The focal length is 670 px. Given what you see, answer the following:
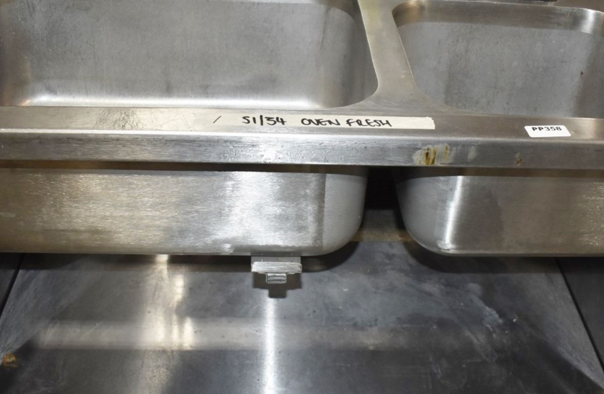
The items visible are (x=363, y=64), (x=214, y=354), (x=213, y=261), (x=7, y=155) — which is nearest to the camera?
(x=7, y=155)

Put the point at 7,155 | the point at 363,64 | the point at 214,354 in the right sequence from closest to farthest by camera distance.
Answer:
the point at 7,155
the point at 363,64
the point at 214,354

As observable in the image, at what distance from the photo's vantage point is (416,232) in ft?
3.52

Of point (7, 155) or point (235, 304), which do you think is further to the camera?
point (235, 304)

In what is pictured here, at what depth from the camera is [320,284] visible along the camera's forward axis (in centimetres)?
162

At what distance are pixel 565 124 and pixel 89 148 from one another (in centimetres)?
63

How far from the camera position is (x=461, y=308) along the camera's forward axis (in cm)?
157

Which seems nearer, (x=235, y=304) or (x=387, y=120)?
(x=387, y=120)

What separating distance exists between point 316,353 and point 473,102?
633mm

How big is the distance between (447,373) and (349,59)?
682 mm

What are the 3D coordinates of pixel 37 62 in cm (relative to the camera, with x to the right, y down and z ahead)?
(-52, -27, 136)

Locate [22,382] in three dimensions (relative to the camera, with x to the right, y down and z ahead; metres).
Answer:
(-0.54, 0.36, 1.32)

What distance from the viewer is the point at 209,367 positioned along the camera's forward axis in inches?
55.0

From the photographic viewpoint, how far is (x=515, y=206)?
998 millimetres

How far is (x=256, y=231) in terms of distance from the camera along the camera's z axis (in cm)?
102

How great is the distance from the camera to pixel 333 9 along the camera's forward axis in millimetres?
1333

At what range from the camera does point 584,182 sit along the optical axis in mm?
968

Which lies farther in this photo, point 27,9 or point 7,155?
point 27,9

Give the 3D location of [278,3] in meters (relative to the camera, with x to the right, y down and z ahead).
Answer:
(-0.05, -0.39, 1.34)

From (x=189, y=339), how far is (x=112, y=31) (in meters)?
0.66

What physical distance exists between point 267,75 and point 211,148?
0.62 meters

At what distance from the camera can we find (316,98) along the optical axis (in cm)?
143

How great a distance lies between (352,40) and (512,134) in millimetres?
518
